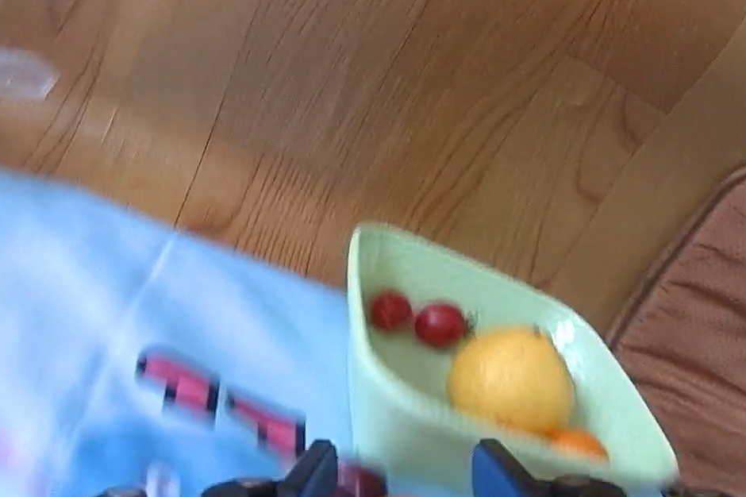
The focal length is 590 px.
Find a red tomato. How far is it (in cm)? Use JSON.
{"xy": [440, 324], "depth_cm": 34.3}
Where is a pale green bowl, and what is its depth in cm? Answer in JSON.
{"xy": [405, 428], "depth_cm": 22.2}
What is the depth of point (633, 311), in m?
0.446
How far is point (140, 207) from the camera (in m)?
0.332
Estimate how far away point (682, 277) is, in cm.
42.9
